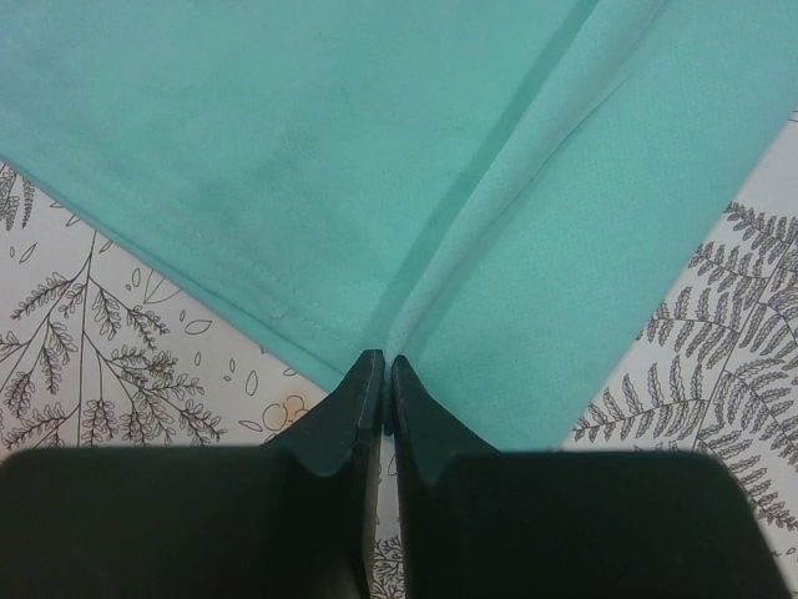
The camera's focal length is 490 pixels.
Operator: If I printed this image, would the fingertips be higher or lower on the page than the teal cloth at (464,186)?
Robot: Lower
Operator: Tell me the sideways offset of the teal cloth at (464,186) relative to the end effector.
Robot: Right by 2.6 cm
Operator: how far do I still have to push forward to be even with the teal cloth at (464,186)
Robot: 5.4 cm
